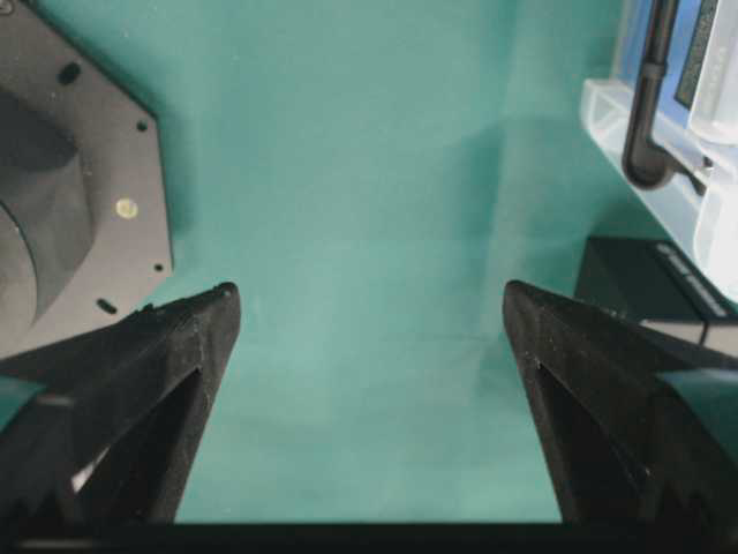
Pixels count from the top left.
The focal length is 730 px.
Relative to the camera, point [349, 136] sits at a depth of 384 millimeters.
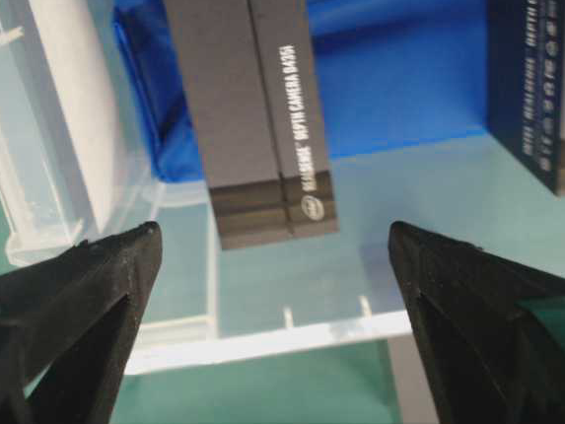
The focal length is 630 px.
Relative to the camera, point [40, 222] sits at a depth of 216 millimeters.
